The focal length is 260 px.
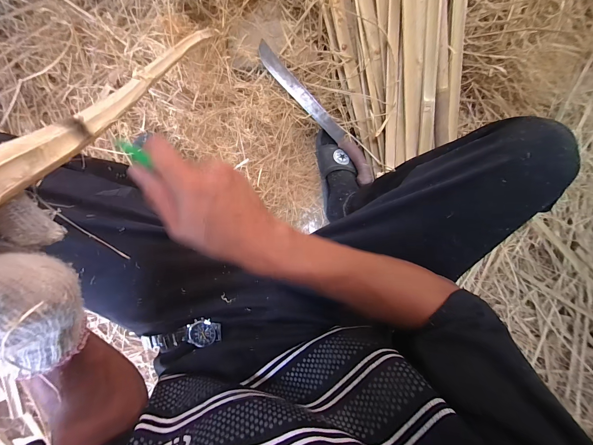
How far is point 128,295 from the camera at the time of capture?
1.068 ft

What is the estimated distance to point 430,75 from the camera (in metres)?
0.584

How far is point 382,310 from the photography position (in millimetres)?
270

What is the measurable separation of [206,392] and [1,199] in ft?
0.852

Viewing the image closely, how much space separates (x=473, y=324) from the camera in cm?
24.8

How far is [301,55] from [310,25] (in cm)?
7.1

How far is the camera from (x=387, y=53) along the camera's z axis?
580mm

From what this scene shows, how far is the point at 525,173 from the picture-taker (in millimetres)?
264

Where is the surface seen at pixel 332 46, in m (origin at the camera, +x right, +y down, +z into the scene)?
(0.085, -0.411, 0.615)

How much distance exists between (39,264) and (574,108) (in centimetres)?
105.8

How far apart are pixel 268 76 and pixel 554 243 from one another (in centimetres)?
91.0

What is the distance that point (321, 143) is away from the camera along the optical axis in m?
0.677

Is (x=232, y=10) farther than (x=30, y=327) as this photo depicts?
Yes

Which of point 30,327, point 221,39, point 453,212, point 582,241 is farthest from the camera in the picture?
point 582,241

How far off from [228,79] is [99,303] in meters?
0.525

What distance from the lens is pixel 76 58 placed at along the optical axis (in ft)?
2.058

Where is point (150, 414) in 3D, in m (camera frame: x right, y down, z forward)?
(-0.146, 0.191, 0.262)

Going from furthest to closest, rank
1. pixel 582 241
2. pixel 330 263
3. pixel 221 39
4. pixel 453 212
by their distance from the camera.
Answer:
1. pixel 582 241
2. pixel 221 39
3. pixel 453 212
4. pixel 330 263

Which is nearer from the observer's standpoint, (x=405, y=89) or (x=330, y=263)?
(x=330, y=263)

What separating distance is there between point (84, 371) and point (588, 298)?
3.918 ft

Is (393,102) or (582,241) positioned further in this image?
(582,241)

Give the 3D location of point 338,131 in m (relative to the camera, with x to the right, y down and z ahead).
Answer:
(0.104, -0.226, 0.651)

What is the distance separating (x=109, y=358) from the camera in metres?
0.230
